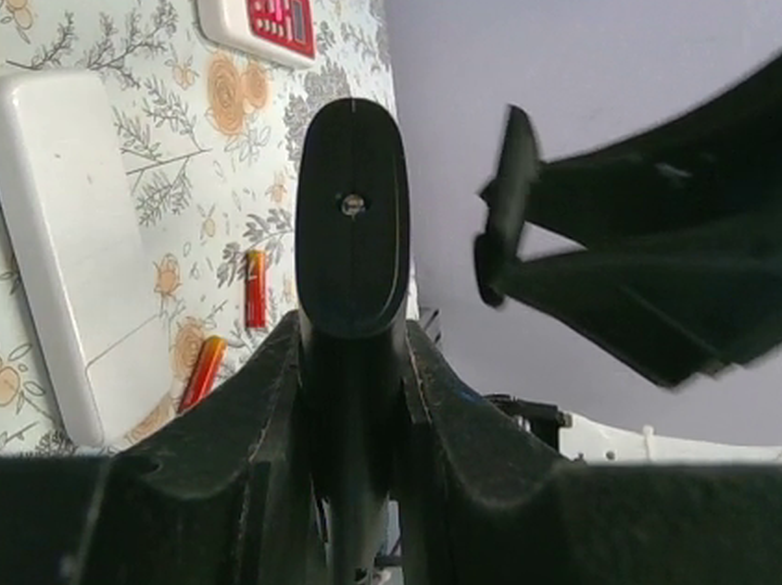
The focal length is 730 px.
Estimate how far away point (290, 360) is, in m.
0.12
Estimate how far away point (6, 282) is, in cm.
24.1
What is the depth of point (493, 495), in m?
0.07
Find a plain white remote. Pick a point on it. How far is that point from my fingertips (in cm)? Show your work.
Where the fingertips would meet: at (355, 333), depth: about 14.9 cm
Plain white remote: at (49, 136), depth: about 24.0 cm
Ahead = object depth - fingertip depth = 24.0 - 14.9 = 9.1 cm
Right of the fingertips: about -10.2 cm
Down from the fingertips: about -5.4 cm
Straight-line distance = sqrt(ahead^2 + right^2 + down^2) = sqrt(9.1^2 + (-10.2)^2 + (-5.4)^2) = 14.7 cm
